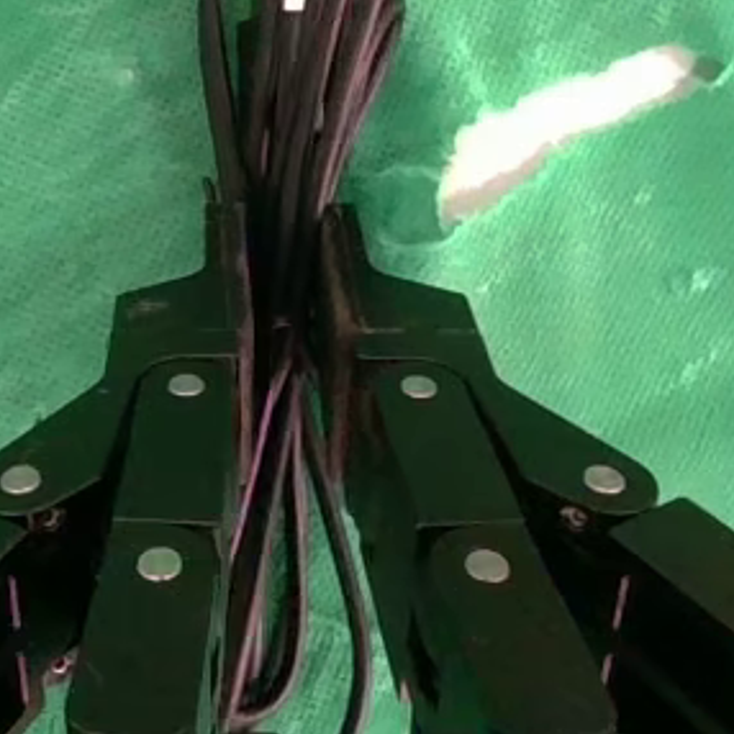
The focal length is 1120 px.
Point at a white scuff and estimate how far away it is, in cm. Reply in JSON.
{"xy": [558, 124], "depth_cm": 17.4}
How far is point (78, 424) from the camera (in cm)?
10.9
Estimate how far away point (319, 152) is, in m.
0.152
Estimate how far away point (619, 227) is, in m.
0.176
